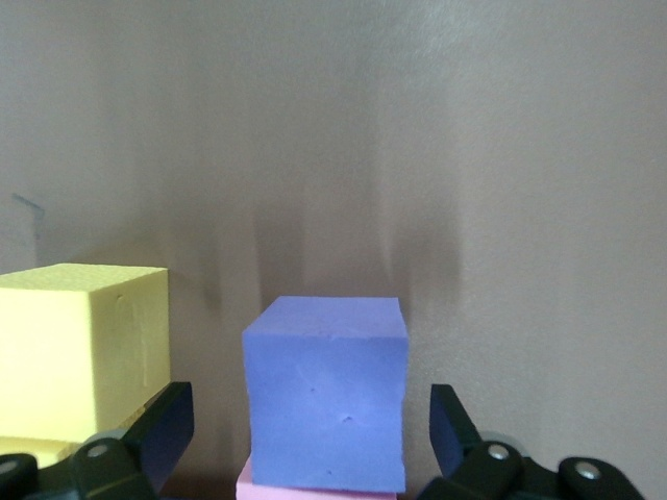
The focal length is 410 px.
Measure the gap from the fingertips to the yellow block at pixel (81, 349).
approx. 0.092 m
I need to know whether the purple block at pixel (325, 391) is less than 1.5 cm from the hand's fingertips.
no
